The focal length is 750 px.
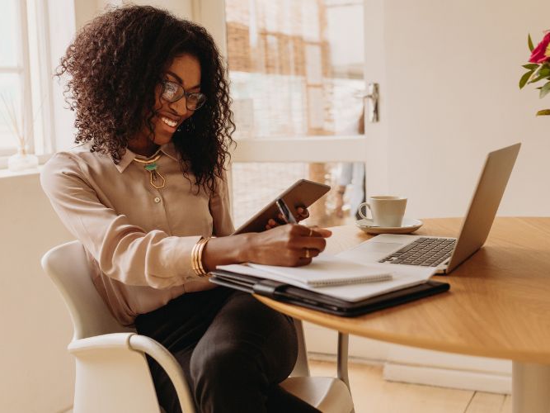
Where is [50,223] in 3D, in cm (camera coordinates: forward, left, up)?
(245, 73, -6)

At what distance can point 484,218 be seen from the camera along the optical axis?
143 centimetres

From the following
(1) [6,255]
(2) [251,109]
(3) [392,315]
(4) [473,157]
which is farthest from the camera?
(2) [251,109]

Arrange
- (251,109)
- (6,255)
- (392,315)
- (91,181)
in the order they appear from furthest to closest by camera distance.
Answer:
(251,109)
(6,255)
(91,181)
(392,315)

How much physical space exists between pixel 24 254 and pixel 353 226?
3.70 ft

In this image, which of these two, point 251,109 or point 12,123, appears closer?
point 12,123

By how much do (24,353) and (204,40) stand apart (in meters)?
1.21

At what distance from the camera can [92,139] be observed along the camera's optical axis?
1734mm

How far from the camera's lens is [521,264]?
1384 millimetres

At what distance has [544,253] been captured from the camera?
4.85ft

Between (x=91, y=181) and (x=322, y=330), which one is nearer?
(x=91, y=181)

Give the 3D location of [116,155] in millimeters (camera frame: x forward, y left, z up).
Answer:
(1668, 351, 112)

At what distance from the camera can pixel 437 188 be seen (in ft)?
9.08

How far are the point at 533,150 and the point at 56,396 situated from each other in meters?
1.82

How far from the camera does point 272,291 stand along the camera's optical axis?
1155 millimetres

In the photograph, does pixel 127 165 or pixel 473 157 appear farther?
pixel 473 157

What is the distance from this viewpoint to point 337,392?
1492 mm

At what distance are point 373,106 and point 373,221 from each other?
131cm

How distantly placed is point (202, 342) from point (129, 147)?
1.79 ft

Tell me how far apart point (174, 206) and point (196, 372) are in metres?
0.48

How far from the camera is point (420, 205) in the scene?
280 cm

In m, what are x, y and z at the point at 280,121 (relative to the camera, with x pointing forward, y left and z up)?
(3.16, -0.02, 0.36)

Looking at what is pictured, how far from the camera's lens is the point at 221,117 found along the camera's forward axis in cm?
200
